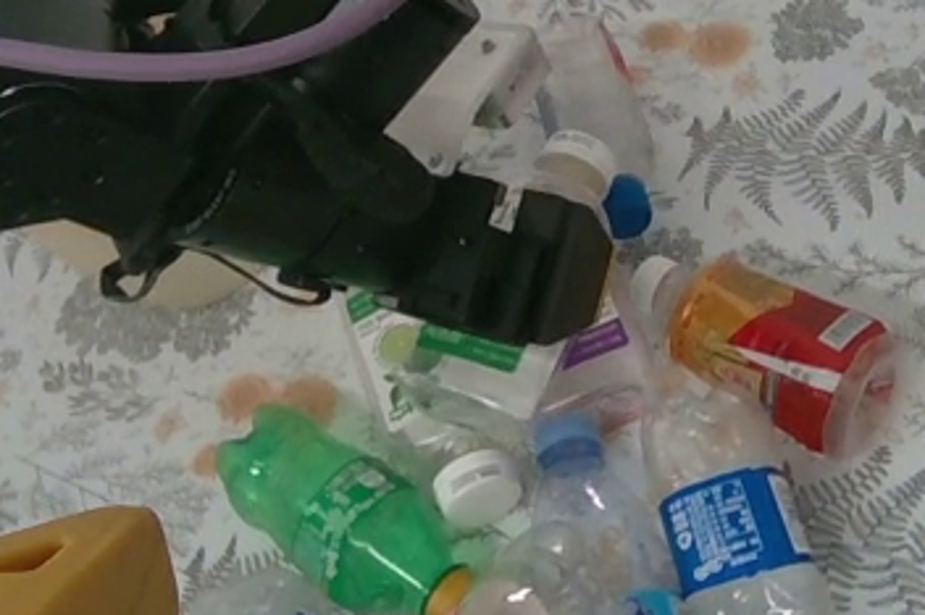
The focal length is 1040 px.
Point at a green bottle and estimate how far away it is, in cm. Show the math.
Location: (363, 534)
Edges: (299, 566), (390, 468)
Apparent size = √((390 − 299)² + (566 − 468)²) = 134 px
True size ≈ 5.9 cm
Distance from the camera = focal length × true size ÷ apparent size = 1040 × 5.9 ÷ 134 = 45.8 cm
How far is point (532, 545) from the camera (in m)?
0.43
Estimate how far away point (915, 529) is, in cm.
44.5
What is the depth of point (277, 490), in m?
0.49
